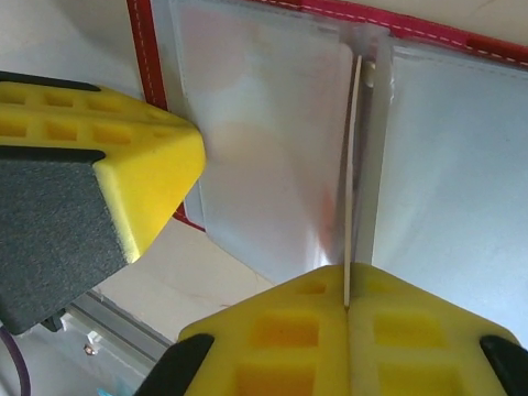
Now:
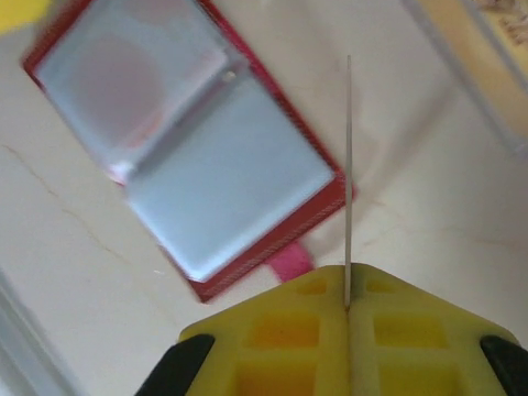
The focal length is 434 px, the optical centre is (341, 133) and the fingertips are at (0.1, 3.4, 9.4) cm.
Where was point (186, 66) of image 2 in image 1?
[307, 102]
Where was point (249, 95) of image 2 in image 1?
[415, 79]
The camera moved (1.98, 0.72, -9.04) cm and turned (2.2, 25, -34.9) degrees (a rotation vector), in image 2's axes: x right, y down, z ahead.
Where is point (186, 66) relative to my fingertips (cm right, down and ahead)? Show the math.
In image 1: (307, 102)
Lens distortion: small
With the camera's turn undone = (307, 102) rotated by (-2.2, -25, 34.9) degrees = (133, 38)
Shift in x = 133 − 186 = -53 px
Pixels from centre = 133 − 341 = -208 px
Depth = (focal length × move right − pixels from centre × move ahead) ÷ shift = (434 × 1.98 − (-208) × (-9.04)) ÷ (-53) = (859.32 − 1880.32) ÷ (-53) = -1021 ÷ (-53) = 19.3 cm
Right of the camera = (x − centre x) × depth ÷ focal length = (186 − 341) × 19.3 ÷ 434 = -6.9 cm
Down from the camera = (y − centre y) × depth ÷ focal length = (66 − 133) × 19.3 ÷ 434 = -3.0 cm
From the fingertips = (right, down, depth) − fingertips = (-6.9, -3.0, 19.3) − (0.1, 3.4, 9.4) = (-7.0, -6.4, 9.9) cm
Between the fingers? no
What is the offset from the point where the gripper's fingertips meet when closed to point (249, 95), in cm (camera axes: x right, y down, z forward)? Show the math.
In image 1: (415, 79)
Lens distortion: small
With the camera's turn undone = (415, 79) rotated by (-2.2, -25, 34.9) degrees = (247, 90)
Shift in y = 90 − 95 = -5 px, too small to triangulate
Depth ≈ 18.6 cm
Right of the camera = (x − centre x) × depth ÷ focal length = (249 − 341) × 18.6 ÷ 434 = -3.9 cm
Down from the camera = (y − centre y) × depth ÷ focal length = (95 − 133) × 18.6 ÷ 434 = -1.6 cm
From the fingertips = (right, down, depth) − fingertips = (-3.9, -1.6, 18.6) − (0.1, 3.4, 9.4) = (-4.0, -5.0, 9.2) cm
Between the fingers? no
